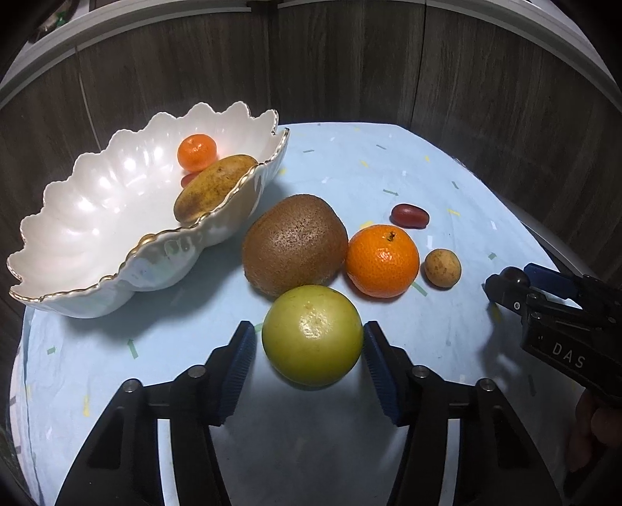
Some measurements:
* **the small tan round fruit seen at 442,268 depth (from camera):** 0.14 m
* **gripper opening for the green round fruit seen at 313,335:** 0.05 m
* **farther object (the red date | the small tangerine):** the small tangerine
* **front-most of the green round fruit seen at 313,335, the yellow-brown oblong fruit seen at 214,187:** the green round fruit
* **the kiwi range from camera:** 0.12 m
